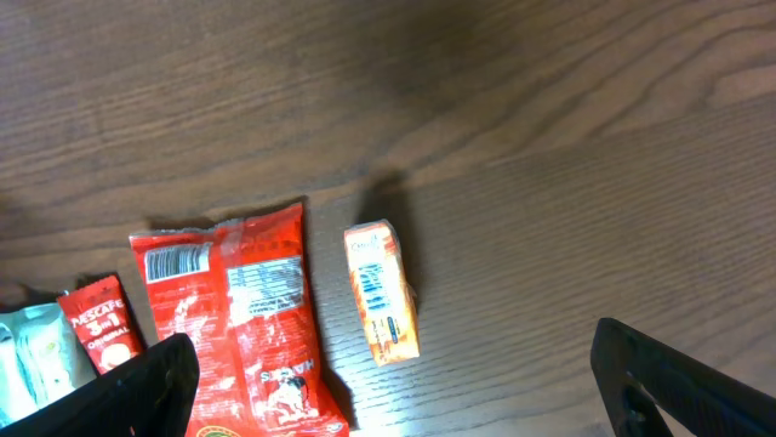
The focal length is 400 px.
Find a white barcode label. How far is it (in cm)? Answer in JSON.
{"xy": [173, 261], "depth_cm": 23.5}
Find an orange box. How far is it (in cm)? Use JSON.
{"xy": [378, 281], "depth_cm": 20.8}
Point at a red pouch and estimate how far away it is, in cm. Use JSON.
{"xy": [92, 305], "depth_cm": 25.8}
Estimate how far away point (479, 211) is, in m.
0.258
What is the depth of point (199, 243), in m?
0.244
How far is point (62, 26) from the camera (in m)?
0.266
